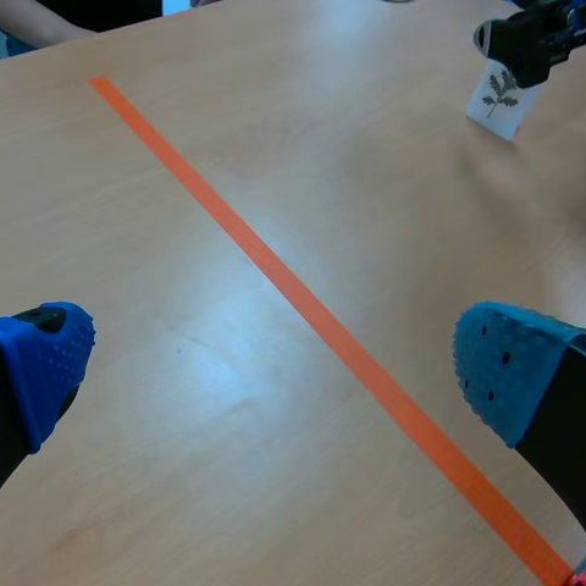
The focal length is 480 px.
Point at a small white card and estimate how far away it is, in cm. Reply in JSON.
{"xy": [501, 99], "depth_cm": 47.8}
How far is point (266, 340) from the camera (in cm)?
34.2
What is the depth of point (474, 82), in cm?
55.0
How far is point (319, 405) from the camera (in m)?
0.315
